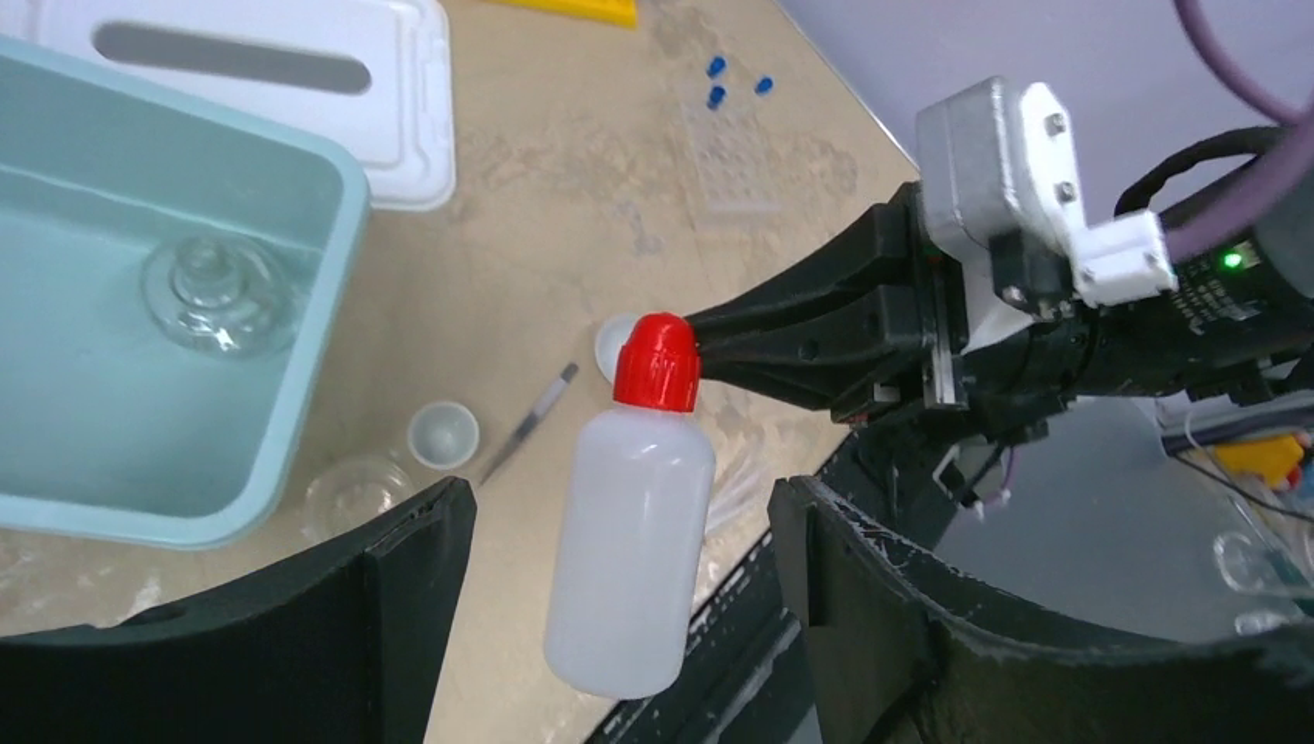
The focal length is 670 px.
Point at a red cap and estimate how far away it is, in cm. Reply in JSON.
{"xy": [659, 368], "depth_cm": 25.7}
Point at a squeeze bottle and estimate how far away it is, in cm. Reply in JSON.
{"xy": [645, 458], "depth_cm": 24.8}
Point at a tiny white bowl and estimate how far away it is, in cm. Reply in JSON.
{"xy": [445, 427], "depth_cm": 44.4}
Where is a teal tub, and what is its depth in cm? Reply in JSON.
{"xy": [147, 427], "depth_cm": 40.0}
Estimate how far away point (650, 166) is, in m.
0.61
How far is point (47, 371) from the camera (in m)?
0.39
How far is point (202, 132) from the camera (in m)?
0.34
